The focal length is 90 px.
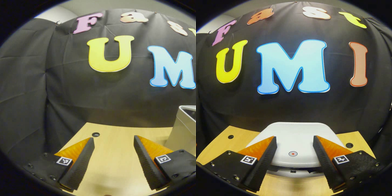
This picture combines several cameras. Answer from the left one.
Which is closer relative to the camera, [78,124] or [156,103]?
[156,103]

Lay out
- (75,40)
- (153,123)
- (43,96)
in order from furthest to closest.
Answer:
(43,96), (75,40), (153,123)

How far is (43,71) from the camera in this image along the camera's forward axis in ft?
2.654

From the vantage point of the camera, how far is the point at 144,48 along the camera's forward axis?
1.562 ft

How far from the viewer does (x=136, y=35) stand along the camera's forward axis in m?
0.467

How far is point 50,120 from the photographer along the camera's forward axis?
0.922 meters

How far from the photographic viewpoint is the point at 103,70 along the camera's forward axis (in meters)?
0.603

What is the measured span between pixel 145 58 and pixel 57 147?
148.2 centimetres

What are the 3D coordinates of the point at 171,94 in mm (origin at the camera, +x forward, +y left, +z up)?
(465, -527, 38)

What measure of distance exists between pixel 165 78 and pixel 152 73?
10.0 centimetres

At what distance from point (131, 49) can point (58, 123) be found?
110.0 centimetres

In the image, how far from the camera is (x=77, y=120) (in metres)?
0.804

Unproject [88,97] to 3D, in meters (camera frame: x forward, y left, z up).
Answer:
(0.701, 0.077, 0.009)

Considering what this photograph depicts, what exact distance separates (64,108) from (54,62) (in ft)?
1.811

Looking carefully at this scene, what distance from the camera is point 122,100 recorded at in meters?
0.610

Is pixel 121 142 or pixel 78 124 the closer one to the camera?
pixel 121 142

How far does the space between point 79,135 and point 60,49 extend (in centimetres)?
93.5

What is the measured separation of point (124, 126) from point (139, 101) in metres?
0.269

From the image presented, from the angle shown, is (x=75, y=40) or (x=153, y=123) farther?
(x=75, y=40)

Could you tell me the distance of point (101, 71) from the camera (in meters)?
0.612

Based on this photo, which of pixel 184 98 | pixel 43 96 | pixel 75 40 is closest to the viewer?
pixel 184 98

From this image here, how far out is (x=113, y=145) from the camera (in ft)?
1.549

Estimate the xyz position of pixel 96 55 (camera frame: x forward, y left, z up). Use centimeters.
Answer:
(60.2, 2.2, 37.0)
